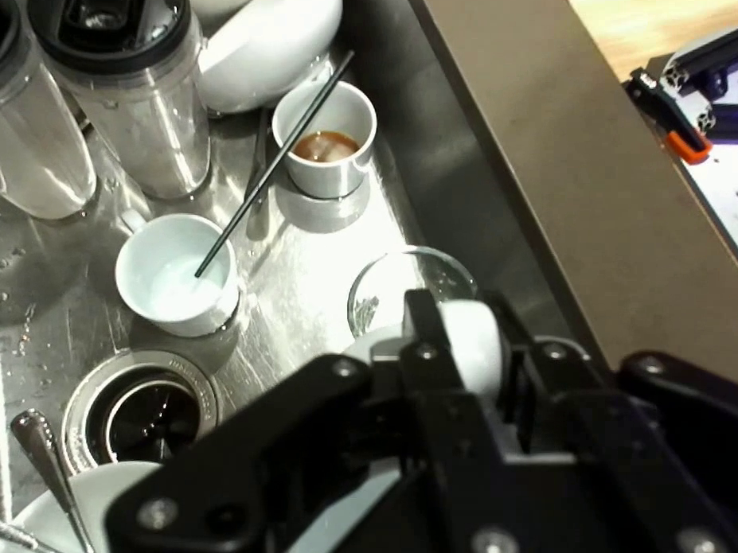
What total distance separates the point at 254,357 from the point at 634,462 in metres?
0.424

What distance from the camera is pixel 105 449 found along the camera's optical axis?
0.459m

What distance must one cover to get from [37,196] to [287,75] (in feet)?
0.751

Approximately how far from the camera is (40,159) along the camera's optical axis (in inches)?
17.22

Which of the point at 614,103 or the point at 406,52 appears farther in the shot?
the point at 406,52

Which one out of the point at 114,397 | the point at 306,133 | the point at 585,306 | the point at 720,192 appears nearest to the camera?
the point at 585,306

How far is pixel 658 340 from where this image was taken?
0.302m

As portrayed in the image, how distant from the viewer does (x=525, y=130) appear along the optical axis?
351 millimetres

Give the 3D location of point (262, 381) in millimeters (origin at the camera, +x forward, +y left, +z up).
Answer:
(480, 88, -87)

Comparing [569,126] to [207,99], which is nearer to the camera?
[569,126]

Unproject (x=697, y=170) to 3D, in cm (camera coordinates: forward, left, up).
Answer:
(58.2, -32.2, 10.4)

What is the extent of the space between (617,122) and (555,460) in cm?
31.1

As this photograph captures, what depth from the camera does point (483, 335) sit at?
0.480 feet

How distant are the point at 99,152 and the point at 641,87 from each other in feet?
1.732

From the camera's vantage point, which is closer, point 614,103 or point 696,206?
point 696,206

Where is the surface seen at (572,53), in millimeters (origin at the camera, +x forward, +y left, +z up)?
(379, -130, 143)

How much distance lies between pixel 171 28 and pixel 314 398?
0.322m

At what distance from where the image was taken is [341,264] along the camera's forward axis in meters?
0.520

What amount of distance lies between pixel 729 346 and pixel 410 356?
0.248 m

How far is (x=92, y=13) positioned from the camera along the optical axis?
35.2 centimetres

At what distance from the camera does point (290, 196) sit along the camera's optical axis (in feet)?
1.746

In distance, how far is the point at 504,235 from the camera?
36.4cm

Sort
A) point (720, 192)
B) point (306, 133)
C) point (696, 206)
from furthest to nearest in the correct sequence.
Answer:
point (720, 192), point (306, 133), point (696, 206)
